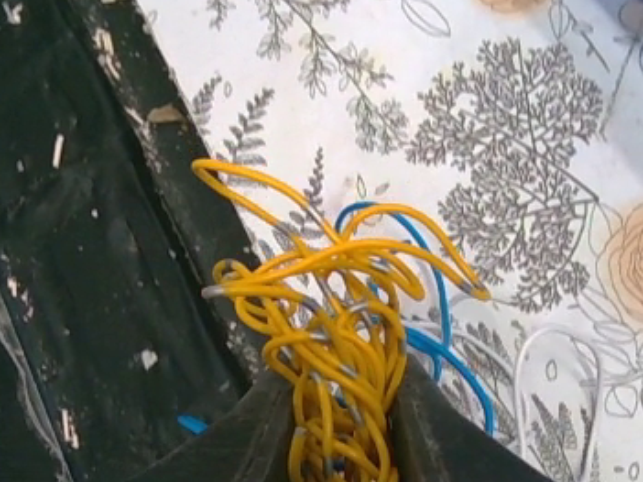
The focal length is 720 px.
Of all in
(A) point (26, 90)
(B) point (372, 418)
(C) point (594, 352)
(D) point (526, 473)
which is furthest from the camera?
(A) point (26, 90)

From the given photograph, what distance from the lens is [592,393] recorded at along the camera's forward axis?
0.645 feet

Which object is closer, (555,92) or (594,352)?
(594,352)

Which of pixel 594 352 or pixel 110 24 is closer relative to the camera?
pixel 594 352

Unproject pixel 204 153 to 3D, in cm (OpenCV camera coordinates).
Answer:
(-4.1, -3.0, 25.5)

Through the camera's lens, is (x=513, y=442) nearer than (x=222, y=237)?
Yes

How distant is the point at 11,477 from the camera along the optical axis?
23.7 centimetres

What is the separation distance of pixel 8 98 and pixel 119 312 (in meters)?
0.098

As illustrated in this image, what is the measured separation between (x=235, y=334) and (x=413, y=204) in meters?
0.072

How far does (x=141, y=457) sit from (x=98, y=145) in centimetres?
11.1

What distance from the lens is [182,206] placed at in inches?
9.98

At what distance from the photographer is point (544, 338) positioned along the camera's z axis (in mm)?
203

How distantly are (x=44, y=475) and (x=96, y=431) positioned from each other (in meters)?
0.021

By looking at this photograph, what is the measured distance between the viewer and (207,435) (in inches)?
3.83

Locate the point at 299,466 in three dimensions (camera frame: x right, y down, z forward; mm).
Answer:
(-3, 36, 113)

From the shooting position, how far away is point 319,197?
0.758 feet

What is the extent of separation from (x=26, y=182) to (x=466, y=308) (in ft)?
0.539

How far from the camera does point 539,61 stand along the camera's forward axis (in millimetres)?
223

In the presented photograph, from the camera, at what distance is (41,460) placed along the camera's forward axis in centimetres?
23.5

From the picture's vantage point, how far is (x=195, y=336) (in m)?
0.237

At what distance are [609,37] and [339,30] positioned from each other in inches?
3.37

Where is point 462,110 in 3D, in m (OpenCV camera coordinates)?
(0.044, -0.040, 0.225)

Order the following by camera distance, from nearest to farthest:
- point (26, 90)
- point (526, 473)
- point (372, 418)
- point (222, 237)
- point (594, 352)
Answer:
point (526, 473) < point (372, 418) < point (594, 352) < point (222, 237) < point (26, 90)
